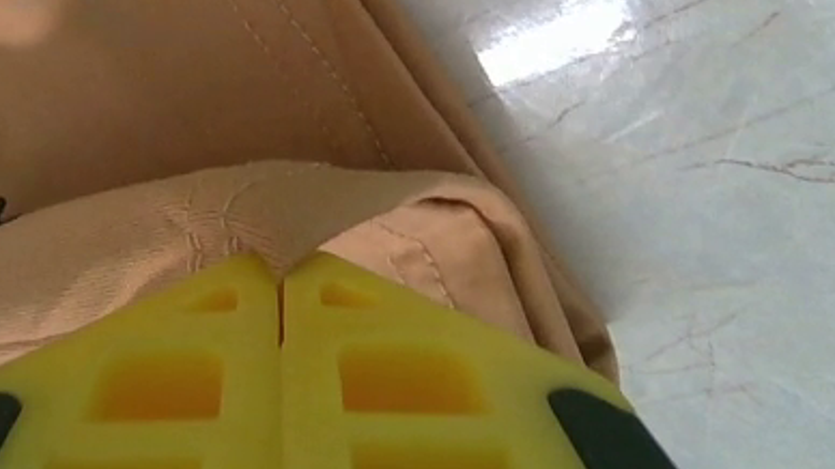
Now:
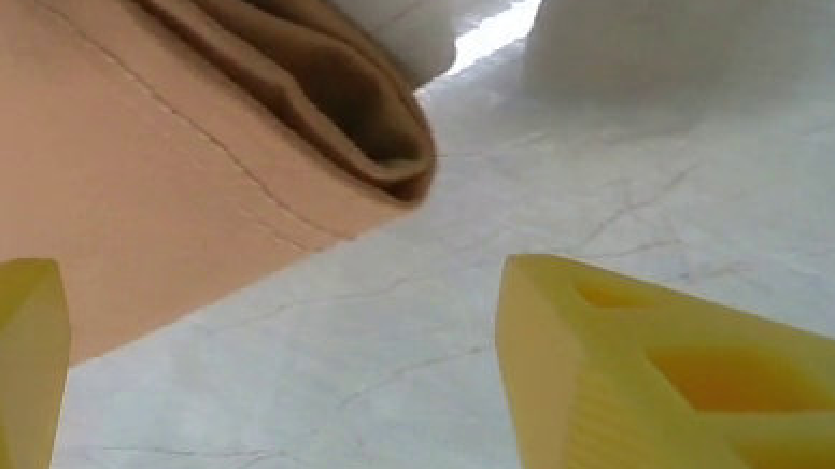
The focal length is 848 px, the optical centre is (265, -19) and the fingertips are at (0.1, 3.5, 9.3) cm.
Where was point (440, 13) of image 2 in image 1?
[610, 184]
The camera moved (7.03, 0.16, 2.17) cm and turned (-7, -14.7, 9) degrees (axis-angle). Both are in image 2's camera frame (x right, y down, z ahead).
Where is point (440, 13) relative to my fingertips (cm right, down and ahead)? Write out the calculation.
Match in image 1: (610, 184)
Lens distortion: small
Without the rotation = (610, 184) rotated by (7, 14.7, -9) degrees = (914, 18)
Parallax in x = 914 - 440 = 474 px
Pixels from centre = 914 - 265 = 649 px
Depth = (focal length · move right - pixels from centre · move ahead) / parallax = (848 · 7.03 - 649 · 2.17) / 474 = (5961.44 - 1408.33) / 474 = 4553.11 / 474 = 9.6 cm
Right of the camera = (x - centre x) · depth / focal length = (440 - 265) · 9.6 / 848 = 2.0 cm
Down from the camera = (y - centre y) · depth / focal length = (13 - (-19)) · 9.6 / 848 = 0.4 cm
Offset = (right, down, depth) - fingertips = (2.0, 0.4, 9.6) - (0.1, 3.5, 9.3) = (1.9, -3.1, 0.3) cm
Between the fingers? no
